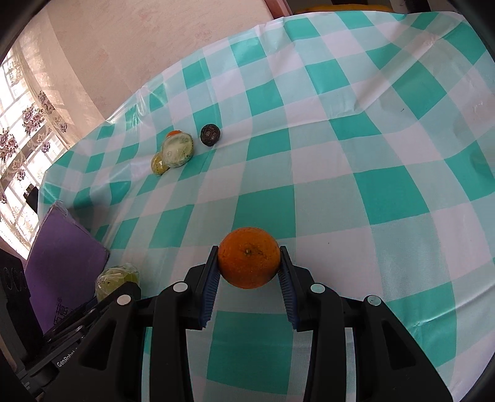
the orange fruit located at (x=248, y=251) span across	3 cm
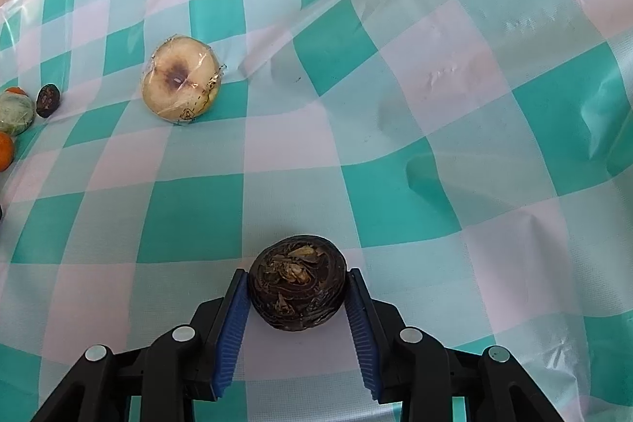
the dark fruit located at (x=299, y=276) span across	4 cm
